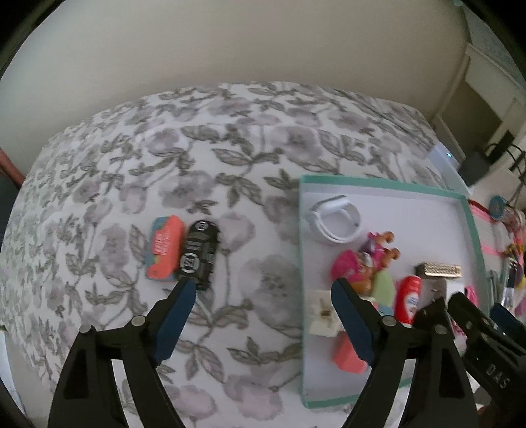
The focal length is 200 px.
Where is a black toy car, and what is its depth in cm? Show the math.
Pixel: (199, 254)
Edges: (181, 250), (215, 258)
Size in pixels = √((215 - 181)² + (258 - 250)²) = 35 px
True size ≈ 3.4 cm
Distance from the camera = focal length × true size / size in pixels = 200 × 3.4 / 35 = 19.4 cm
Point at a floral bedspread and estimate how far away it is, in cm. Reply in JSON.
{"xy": [230, 158], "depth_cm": 25.8}
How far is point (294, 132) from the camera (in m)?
0.262
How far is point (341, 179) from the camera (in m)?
0.210
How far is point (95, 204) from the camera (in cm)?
23.9
